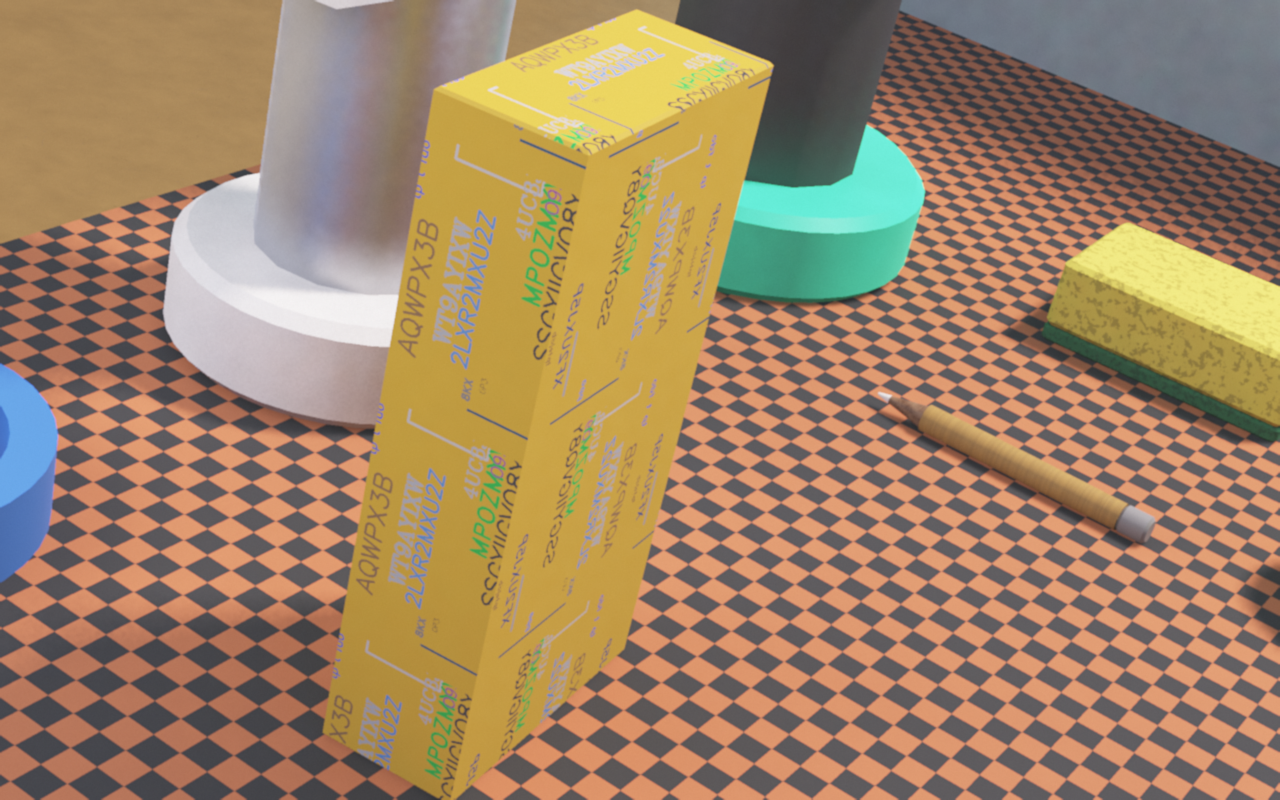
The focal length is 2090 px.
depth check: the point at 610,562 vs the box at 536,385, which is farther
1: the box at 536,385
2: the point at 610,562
2: the point at 610,562
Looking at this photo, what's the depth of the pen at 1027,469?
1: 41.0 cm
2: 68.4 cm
2: 68.4 cm
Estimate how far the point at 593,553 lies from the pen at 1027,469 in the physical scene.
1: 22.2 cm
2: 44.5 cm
1: 22.2 cm
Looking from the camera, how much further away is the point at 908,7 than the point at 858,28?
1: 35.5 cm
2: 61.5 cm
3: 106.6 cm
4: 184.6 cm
1: 35.5 cm
